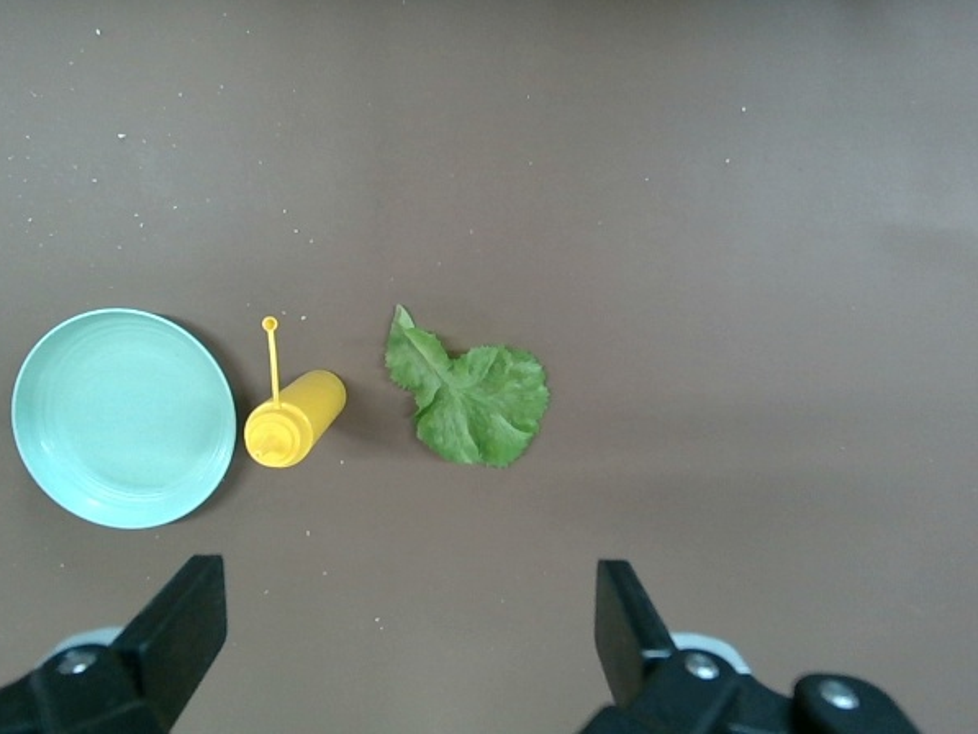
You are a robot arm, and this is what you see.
How long is a straight line from the fingertips to the yellow squeeze bottle at column 287, row 423? Reply in plain English. -> The straight-line distance between the gripper tips and the yellow squeeze bottle at column 287, row 423 is 28.4 cm.
